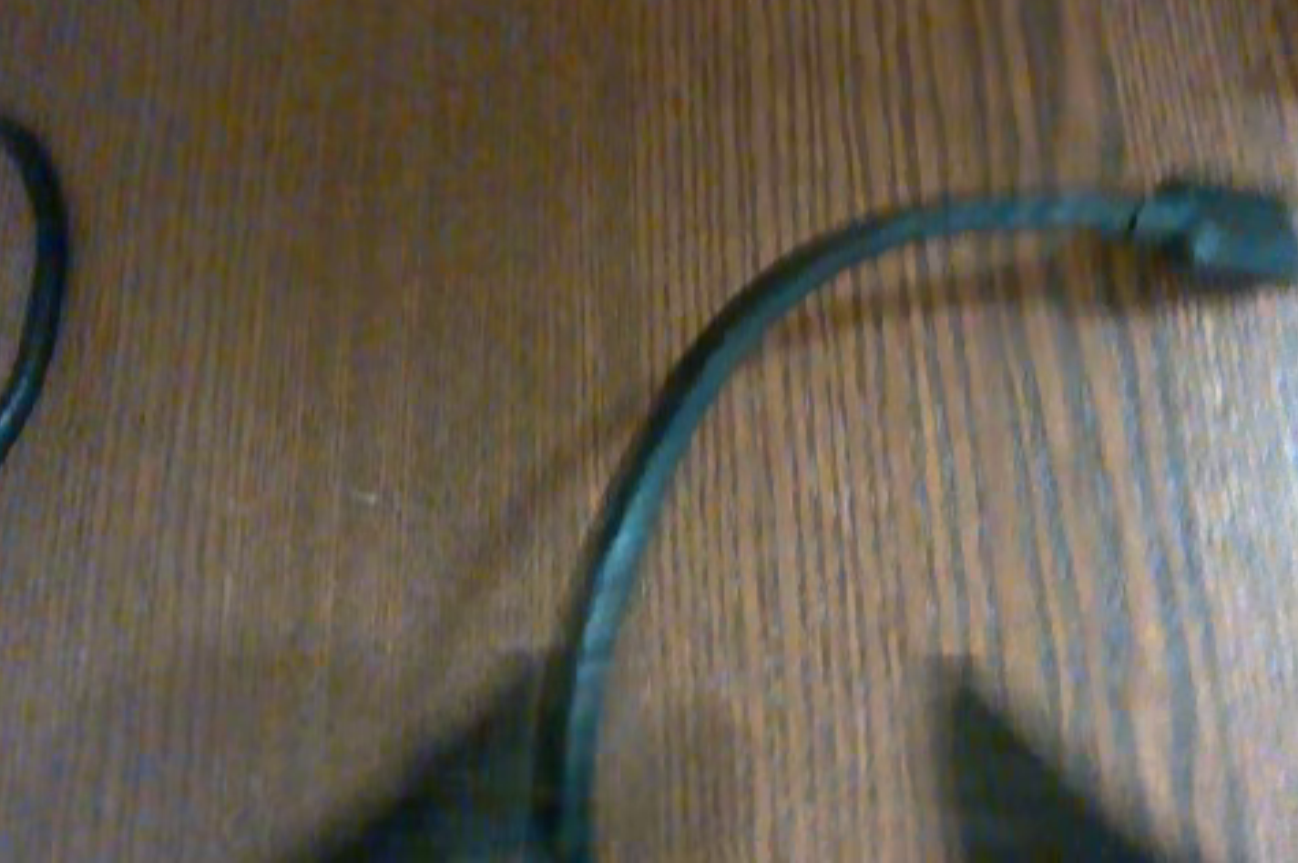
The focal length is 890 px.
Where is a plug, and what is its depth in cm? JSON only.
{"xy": [1222, 233], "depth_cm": 13.8}
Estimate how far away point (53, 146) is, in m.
0.212
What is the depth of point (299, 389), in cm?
17.8
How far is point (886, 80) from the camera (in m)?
0.165
